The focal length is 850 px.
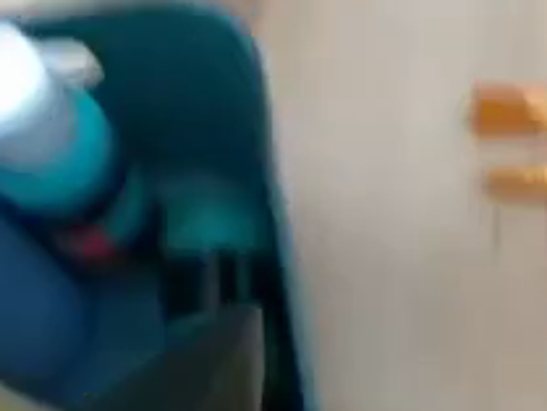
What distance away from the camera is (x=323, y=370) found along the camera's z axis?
25.6 cm

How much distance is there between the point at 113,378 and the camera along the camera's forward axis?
26.6 centimetres

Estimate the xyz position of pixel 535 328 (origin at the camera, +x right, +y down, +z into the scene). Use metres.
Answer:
(0.079, 0.037, 0.249)

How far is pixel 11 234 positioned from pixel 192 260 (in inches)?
1.90

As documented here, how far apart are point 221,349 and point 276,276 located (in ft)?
0.482

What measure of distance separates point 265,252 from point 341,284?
3.6 cm

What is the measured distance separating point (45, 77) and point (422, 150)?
0.437ft

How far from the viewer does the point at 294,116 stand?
29.6 cm

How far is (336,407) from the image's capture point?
25.0cm

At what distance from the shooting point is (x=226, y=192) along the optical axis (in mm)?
259

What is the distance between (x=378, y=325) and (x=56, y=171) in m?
0.107

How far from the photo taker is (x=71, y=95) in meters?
0.209

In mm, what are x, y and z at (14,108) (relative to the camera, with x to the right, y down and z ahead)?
(-57, -21, 193)

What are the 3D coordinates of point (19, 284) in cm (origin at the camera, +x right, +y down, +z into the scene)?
(-6.8, 2.1, 23.5)

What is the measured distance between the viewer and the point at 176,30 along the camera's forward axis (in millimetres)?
229

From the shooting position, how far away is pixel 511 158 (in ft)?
0.901

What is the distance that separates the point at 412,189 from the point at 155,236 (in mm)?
84

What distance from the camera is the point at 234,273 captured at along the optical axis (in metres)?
0.239
